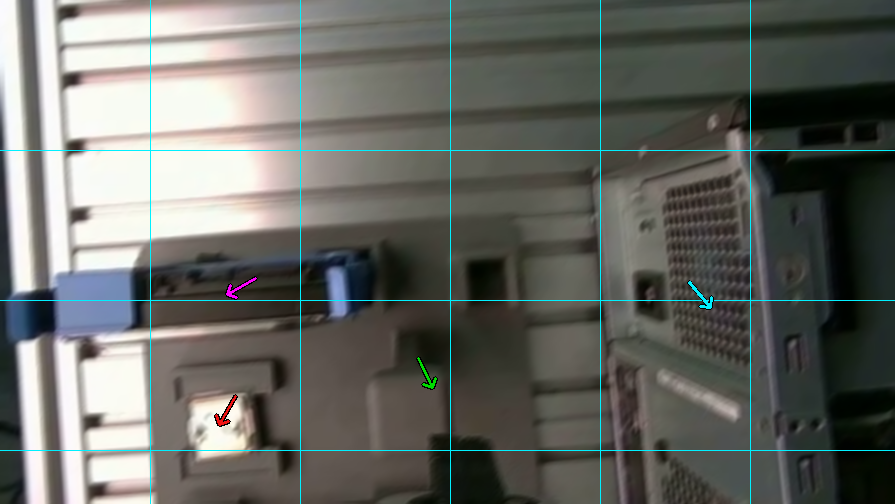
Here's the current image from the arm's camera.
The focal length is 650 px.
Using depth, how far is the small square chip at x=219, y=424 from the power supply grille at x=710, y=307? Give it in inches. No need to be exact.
10
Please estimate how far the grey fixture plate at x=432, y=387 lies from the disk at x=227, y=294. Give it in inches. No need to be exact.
3
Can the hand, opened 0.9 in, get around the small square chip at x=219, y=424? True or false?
false
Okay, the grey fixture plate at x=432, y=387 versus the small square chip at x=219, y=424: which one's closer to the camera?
grey fixture plate
